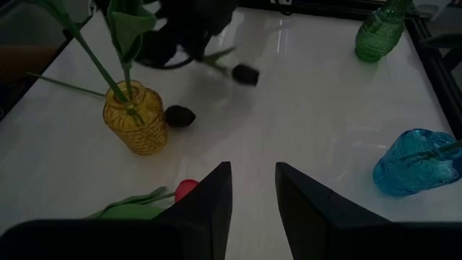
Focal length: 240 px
Q1. If paper is unrolled rightward across the image from beyond both, which of the blue vase at (409, 172) or the black bud at (180, 116) vanishes under it second?
A1. the blue vase

Q2. To stop the yellow vase at (133, 118) from being pushed sideways into the black tulip at (246, 74), which side of the yellow vase at (133, 118) should a stopper go on, left or right, as the camera sees it?
A2. right

Q3. With the photo rotated by one half turn, is the black tulip at (246, 74) to the left or right of the yellow vase at (133, 118)?
A3. left

Q4. Always grabbing the leftmost remaining item in view, which of the black bud at (180, 116) or the blue vase at (409, 172) gets picked second?
A4. the blue vase

Q5. Cropping away the upper part of the picture bit by bit, which of the yellow vase at (133, 118) or the black tulip at (246, 74) is the last to remain?
A5. the yellow vase

